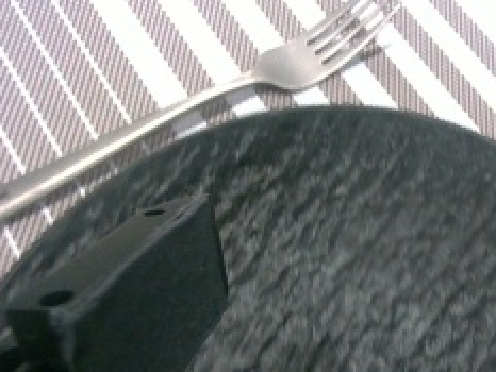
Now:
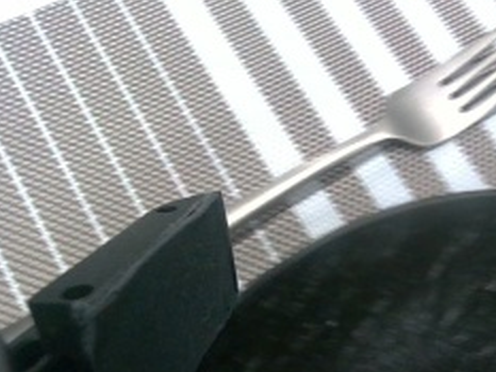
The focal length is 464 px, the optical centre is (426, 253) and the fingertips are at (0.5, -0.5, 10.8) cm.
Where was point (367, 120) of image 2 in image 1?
[243, 67]
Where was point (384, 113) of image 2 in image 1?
[258, 63]
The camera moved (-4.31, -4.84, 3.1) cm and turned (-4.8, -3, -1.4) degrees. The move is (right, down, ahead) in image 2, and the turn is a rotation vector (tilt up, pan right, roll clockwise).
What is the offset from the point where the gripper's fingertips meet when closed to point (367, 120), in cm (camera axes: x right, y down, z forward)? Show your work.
In image 1: (243, 67)
Lens distortion: small
With the camera's turn undone = (243, 67) rotated by (4.8, 3, 1.4) degrees = (269, 20)
Disparity in y = 20 - 120 = -100 px
Pixels from centre = 20 - 253 = -233 px
Depth = (focal length * move down - pixels from centre * move ahead) / disparity = (464 * (-4.84) - (-233) * 3.1) / (-100) = (-2245.76 - (-722.3)) / (-100) = -1523.46 / (-100) = 15.2 cm
Right of the camera = (x - centre x) * depth / focal length = (367 - 426) * 15.2 / 464 = -1.9 cm
Down from the camera = (y - centre y) * depth / focal length = (120 - 253) * 15.2 / 464 = -4.4 cm
Offset = (right, down, depth) - fingertips = (-1.9, -4.4, 15.2) - (0.5, -0.5, 10.8) = (-2.4, -3.9, 4.4) cm
Between the fingers? no
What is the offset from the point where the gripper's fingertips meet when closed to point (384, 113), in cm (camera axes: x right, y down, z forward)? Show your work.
In image 1: (258, 63)
Lens distortion: small
With the camera's turn undone = (258, 63) rotated by (4.8, 3, 1.4) degrees = (284, 16)
Disparity in x = 284 - 384 = -100 px
Pixels from centre = 284 - 426 = -142 px
Depth = (focal length * move right - pixels from centre * move ahead) / disparity = (464 * (-4.31) - (-142) * 3.1) / (-100) = (-1999.84 - (-440.2)) / (-100) = -1559.64 / (-100) = 15.6 cm
Right of the camera = (x - centre x) * depth / focal length = (384 - 426) * 15.6 / 464 = -1.4 cm
Down from the camera = (y - centre y) * depth / focal length = (113 - 253) * 15.6 / 464 = -4.7 cm
Offset = (right, down, depth) - fingertips = (-1.4, -4.7, 15.6) - (0.5, -0.5, 10.8) = (-1.9, -4.2, 4.8) cm
Between the fingers? no
